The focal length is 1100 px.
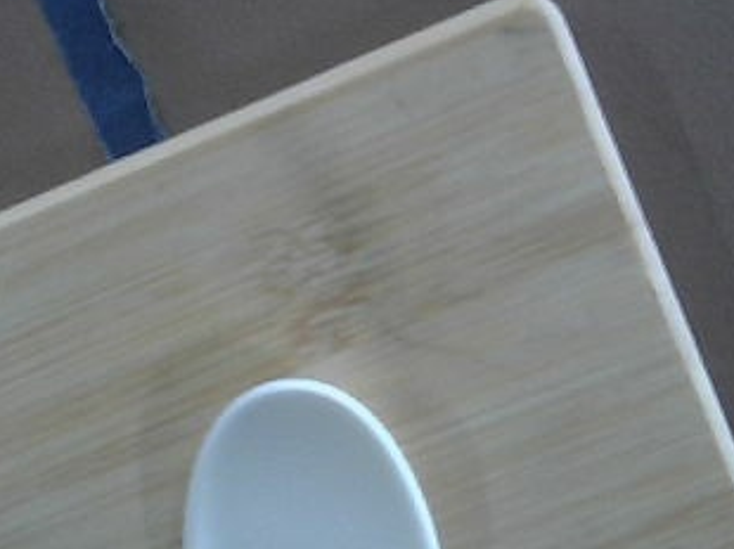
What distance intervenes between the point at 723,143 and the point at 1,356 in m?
0.106

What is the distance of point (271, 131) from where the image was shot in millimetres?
143

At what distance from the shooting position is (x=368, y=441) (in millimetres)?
145

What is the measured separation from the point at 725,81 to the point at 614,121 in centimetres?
1.7

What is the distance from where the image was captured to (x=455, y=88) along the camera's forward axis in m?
0.144

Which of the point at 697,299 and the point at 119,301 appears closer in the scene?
the point at 119,301

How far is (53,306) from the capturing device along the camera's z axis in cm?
14.4

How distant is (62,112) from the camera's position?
0.156 meters

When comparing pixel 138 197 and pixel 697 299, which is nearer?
pixel 138 197

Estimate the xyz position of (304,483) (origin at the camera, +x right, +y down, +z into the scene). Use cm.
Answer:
(-0.8, 2.7, 14.5)

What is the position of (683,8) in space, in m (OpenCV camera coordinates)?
(0.045, -0.038, 0.160)

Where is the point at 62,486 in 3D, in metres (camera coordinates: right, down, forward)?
(-0.041, 0.029, 0.147)

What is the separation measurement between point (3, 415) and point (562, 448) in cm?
7.5

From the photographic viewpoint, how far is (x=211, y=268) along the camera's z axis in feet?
0.475

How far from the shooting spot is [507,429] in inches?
5.90

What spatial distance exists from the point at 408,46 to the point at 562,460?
0.059m

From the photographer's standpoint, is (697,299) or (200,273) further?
(697,299)

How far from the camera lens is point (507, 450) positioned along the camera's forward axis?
15.0cm

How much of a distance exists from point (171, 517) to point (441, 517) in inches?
1.43

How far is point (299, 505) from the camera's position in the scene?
5.70 inches

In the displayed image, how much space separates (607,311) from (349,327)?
0.034 metres
